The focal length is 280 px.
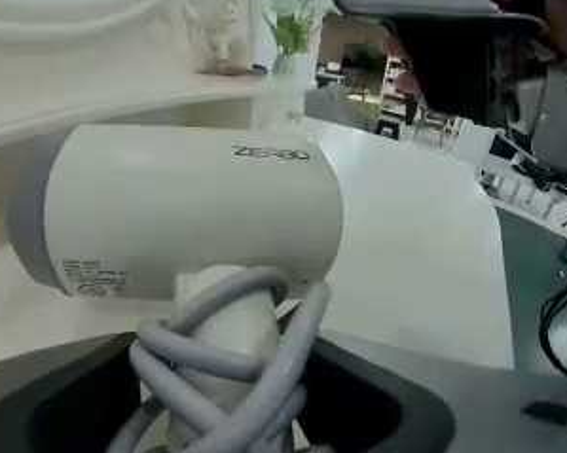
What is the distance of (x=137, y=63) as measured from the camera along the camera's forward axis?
26.9 centimetres

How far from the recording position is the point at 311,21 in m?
0.434

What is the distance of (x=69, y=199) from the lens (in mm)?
70

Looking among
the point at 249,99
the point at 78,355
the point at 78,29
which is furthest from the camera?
the point at 249,99

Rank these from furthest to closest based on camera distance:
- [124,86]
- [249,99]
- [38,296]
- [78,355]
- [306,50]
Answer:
[306,50] → [249,99] → [124,86] → [38,296] → [78,355]

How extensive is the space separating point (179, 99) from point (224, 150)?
0.539 feet

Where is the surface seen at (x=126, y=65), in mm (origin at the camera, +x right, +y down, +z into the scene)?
(-170, -181, 256)

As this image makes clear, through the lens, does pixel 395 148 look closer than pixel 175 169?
No

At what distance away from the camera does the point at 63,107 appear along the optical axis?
0.441 feet

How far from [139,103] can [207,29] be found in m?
0.244

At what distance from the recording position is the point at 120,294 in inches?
3.48

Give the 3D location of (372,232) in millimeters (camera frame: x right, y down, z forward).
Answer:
(76, 5, 249)

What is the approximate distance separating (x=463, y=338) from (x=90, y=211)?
0.207 metres

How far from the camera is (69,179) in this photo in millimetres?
71

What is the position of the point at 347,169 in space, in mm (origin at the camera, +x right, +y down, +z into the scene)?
(83, -71, 365)

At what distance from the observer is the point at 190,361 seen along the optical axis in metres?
0.069

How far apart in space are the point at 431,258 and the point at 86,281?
238 mm

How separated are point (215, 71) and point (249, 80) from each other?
0.238 feet

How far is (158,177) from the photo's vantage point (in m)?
0.079

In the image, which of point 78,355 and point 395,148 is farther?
point 395,148

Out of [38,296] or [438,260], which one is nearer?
[38,296]

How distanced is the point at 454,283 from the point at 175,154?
215 mm

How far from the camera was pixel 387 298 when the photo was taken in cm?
18.7
